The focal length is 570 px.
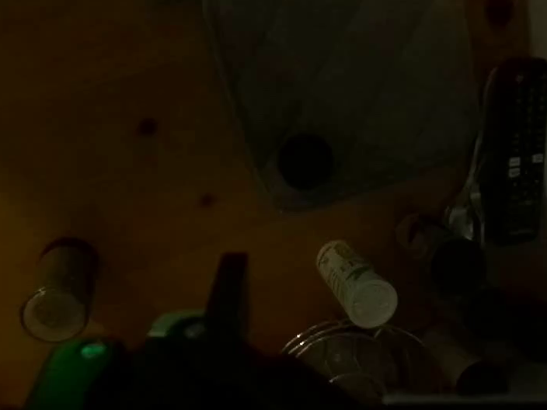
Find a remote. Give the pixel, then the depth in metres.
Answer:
[517, 152], 0.518 metres

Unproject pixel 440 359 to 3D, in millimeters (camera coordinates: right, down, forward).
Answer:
(160, 148, 539)

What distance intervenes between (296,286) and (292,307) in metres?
0.02

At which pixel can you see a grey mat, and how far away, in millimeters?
(341, 67), 463 millimeters

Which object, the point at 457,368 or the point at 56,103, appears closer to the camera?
the point at 56,103

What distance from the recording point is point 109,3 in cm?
41.7

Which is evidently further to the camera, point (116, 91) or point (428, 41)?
point (428, 41)

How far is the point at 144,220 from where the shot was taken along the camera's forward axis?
18.57 inches

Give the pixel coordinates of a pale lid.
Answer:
(374, 304)

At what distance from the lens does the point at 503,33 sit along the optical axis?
0.49m

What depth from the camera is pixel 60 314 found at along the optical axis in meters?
0.39

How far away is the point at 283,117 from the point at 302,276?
14.7 cm

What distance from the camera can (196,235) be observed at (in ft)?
1.59

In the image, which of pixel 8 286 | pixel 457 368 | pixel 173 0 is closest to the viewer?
pixel 173 0

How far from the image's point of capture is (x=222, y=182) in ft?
1.56

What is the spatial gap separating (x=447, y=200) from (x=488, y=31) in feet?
0.51

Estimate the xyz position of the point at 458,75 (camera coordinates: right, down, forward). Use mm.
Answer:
(161, -113, 489)

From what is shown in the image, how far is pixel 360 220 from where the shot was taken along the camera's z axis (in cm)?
51.3

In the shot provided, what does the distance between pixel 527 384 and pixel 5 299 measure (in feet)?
1.66

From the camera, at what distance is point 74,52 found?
42.3cm
